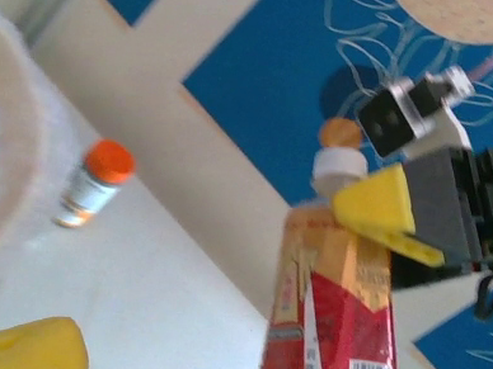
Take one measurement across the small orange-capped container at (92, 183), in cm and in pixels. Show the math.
Physical size ≈ 11.8 cm
Edge pixels: (56, 223), (124, 147)
Size in the image = √((124 − 56)² + (223 − 147)²) = 102 px
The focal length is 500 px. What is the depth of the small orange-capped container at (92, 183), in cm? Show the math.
Depth = focal length × physical size ÷ size in the image = 500 × 11.8 ÷ 102 = 57.8 cm
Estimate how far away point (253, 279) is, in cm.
80.4
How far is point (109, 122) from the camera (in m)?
0.803
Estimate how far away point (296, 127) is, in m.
0.739
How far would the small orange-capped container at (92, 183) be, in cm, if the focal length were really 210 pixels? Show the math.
Depth = focal length × physical size ÷ size in the image = 210 × 11.8 ÷ 102 = 24.3 cm
